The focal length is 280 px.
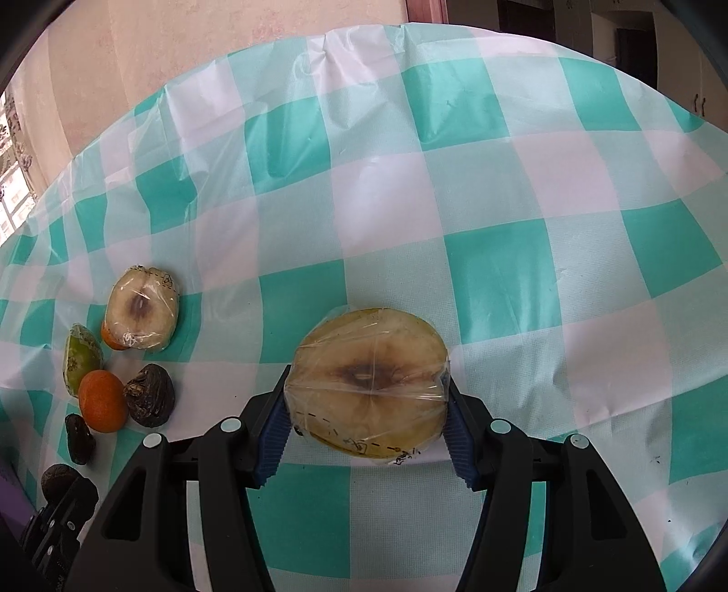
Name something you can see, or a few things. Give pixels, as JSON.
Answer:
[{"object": "big orange", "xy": [102, 399]}]

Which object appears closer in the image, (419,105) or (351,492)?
(351,492)

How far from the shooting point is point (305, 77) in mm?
133

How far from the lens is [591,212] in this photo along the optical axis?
112 millimetres

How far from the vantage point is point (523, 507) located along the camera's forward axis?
0.041 meters

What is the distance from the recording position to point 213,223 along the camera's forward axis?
0.177 meters

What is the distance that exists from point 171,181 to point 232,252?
8.5cm

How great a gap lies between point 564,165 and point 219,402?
0.795 feet

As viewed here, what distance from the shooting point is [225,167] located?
16.2 centimetres

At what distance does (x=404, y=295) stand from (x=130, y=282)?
19.6 cm

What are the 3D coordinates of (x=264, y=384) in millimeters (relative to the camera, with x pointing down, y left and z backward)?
(45, 56, -144)

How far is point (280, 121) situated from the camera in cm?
14.8

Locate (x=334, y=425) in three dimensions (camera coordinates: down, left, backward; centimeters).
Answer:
(3.9, 1.0, -8.3)

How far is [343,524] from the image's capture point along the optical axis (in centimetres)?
9.3

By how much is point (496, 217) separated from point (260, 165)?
0.492 ft

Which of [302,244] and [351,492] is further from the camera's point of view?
[302,244]

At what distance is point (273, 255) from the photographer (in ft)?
0.550

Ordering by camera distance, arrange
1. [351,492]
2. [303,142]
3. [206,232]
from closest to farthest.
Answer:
1. [351,492]
2. [303,142]
3. [206,232]
